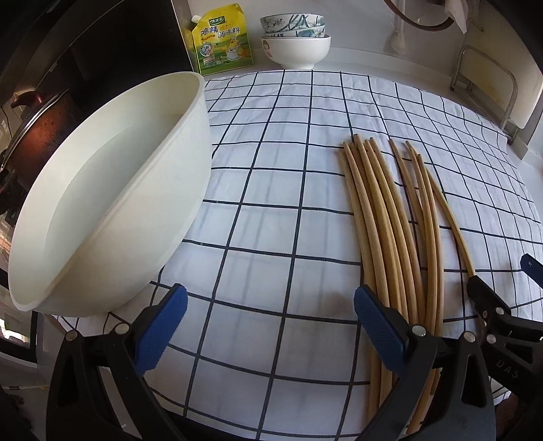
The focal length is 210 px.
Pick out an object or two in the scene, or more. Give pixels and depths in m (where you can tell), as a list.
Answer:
- large white bowl [112,190]: 0.163 m
- checked cloth [272,204]: 0.160 m
- dark lidded pot [41,129]
- yellow seasoning pouch [221,41]

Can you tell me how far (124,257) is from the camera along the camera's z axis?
0.293 ft

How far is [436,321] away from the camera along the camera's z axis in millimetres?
92

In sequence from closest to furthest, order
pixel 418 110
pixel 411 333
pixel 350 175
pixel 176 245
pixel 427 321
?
pixel 411 333
pixel 427 321
pixel 176 245
pixel 350 175
pixel 418 110

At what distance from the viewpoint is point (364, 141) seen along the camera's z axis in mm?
183

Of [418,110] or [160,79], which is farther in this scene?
[418,110]

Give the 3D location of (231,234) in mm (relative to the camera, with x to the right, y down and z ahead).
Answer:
(-29, 5, 151)

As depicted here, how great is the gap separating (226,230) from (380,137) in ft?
0.616

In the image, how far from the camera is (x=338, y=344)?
0.343 ft

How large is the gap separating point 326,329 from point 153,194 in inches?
4.78

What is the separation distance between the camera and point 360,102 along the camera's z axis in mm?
234

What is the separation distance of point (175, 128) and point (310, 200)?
0.108 metres

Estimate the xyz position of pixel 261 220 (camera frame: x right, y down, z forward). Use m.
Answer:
(-0.008, -0.005, 0.154)

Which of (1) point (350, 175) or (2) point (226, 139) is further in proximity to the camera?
(2) point (226, 139)

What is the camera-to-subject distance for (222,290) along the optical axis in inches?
5.11

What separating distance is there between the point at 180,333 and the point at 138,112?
0.943 feet

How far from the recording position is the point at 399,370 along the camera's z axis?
0.054m

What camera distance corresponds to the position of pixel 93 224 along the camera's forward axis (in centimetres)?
14.4
